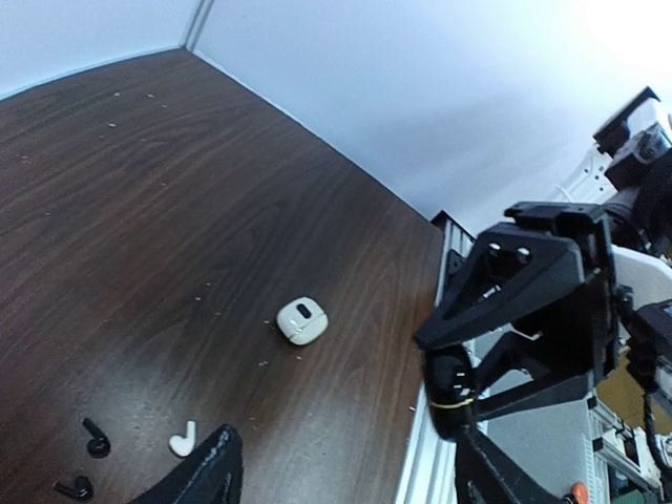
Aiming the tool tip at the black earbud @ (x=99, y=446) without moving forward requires 187 millimeters left and 121 millimeters down.
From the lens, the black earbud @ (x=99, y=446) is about 197 millimeters away.
